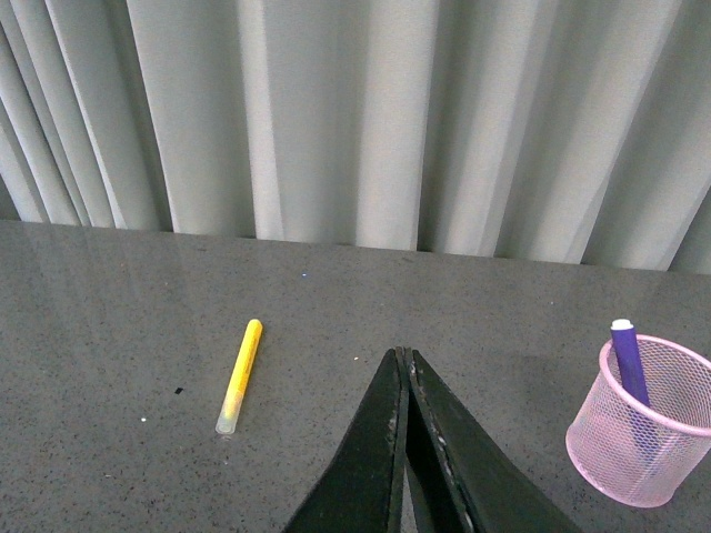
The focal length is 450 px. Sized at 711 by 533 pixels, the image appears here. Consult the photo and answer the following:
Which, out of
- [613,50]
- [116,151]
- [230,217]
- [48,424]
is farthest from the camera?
[230,217]

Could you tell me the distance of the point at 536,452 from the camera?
36.5cm

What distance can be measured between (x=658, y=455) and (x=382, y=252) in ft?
1.32

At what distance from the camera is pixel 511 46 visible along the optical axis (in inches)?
18.71

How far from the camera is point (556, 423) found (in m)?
0.39

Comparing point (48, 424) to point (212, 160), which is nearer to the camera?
point (48, 424)

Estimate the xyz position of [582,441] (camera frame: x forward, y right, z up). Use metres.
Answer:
(0.347, 0.180, -0.133)

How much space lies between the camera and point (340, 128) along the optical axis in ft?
1.87

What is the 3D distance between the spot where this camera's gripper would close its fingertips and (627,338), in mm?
284

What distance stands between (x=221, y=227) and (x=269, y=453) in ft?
1.29

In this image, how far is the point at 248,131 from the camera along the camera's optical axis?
0.57 metres

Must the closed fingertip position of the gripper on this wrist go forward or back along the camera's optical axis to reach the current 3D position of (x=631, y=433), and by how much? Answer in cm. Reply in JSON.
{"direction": "forward", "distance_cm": 19.7}

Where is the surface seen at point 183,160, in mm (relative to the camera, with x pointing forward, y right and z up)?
(573, -222, 146)

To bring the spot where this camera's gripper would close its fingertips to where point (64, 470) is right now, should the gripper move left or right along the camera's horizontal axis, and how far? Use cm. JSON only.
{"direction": "left", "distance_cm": 22.7}

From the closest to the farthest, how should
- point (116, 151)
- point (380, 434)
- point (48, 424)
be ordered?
1. point (380, 434)
2. point (48, 424)
3. point (116, 151)

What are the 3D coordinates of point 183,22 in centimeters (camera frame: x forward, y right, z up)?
(48.8, -19.0, 27.8)

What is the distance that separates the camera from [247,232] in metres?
0.70

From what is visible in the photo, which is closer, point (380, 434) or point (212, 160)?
point (380, 434)

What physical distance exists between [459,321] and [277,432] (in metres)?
0.24

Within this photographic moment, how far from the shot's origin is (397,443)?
0.07 meters

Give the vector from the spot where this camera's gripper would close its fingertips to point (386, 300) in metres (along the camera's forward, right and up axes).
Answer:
(0.429, 0.028, -0.011)

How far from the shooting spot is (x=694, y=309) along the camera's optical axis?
550mm

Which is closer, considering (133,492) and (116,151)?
(133,492)

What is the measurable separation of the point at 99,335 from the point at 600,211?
2.101 feet

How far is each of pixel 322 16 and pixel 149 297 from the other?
374mm

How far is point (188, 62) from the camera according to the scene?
0.51 m

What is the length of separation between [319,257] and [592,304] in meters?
0.35
